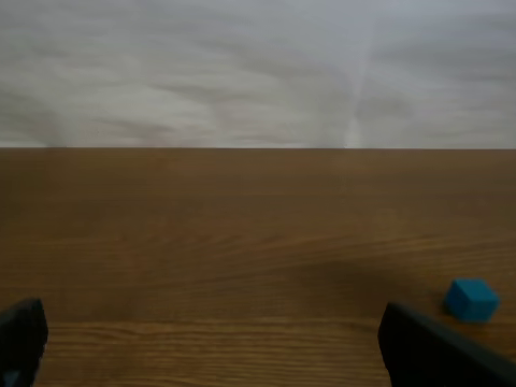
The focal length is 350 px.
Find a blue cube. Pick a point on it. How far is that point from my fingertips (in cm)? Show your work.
Where the fingertips would meet: pixel (209, 323), depth ≈ 9.6 cm
Blue cube: pixel (471, 299), depth ≈ 29.7 cm
Forward = object depth - fingertip depth = 29.7 - 9.6 = 20.1 cm
Right of the fingertips ≈ 22.6 cm
Down from the fingertips ≈ 5.5 cm
Straight-line distance = √(forward² + right² + down²) = √(20.1² + 22.6² + 5.5²) = 30.7 cm
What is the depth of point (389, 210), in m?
0.466
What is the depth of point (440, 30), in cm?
54.4
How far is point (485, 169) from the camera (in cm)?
57.3
